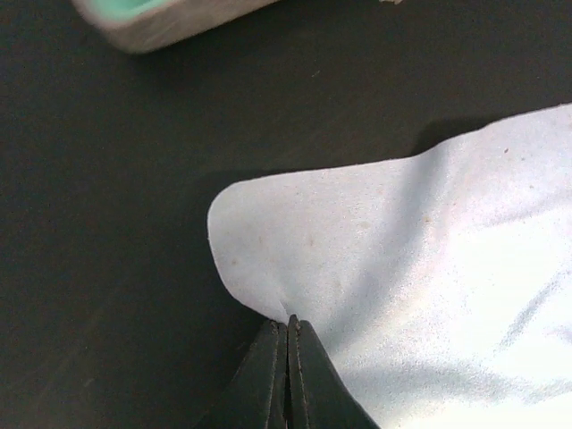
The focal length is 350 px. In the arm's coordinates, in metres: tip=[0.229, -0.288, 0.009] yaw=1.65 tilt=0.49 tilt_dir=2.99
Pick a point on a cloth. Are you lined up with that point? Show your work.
Cloth: pixel (425, 263)
Where the gripper would land: (288, 336)
Error right in the image ≈ 0.039 m
Error up in the image ≈ 0.020 m
Image right, in the arm's axes = (cos(yaw), sin(yaw)) = (cos(1.65), sin(1.65)) = (-0.079, 0.997)
Image up, in the arm's axes = (-sin(yaw), cos(yaw)) = (-0.997, -0.079)
Move = error right × image right + error up × image up = 0.039 × (-0.079, 0.997) + 0.020 × (-0.997, -0.079) = (-0.023, 0.037) m
Goal = tip + move = (0.229, -0.288) + (-0.023, 0.037) = (0.206, -0.251) m
Length of the move = √((-0.023)² + 0.037²) = 0.044 m
Lined up (within 0.02 m)? 0.044 ≥ 0.02, so no
